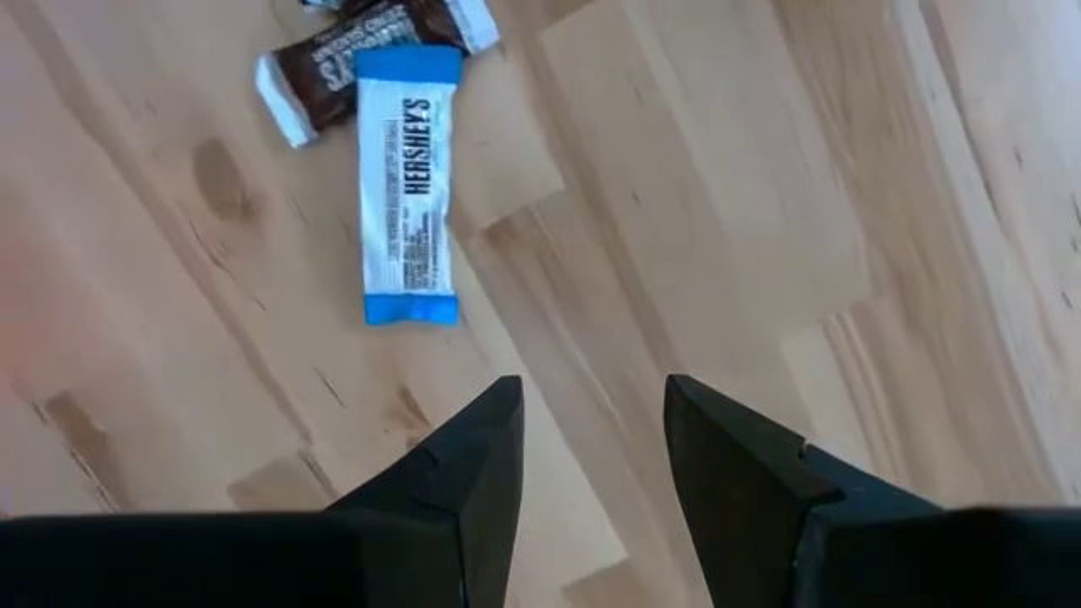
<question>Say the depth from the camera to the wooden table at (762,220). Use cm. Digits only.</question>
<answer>19.7</answer>
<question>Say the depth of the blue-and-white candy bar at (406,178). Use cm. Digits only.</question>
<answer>18.0</answer>
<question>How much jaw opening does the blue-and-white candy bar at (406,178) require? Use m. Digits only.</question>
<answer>0.028</answer>
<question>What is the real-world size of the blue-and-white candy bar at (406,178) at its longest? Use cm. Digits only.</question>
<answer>9.1</answer>
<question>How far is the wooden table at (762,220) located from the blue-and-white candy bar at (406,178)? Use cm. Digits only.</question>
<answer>12.6</answer>
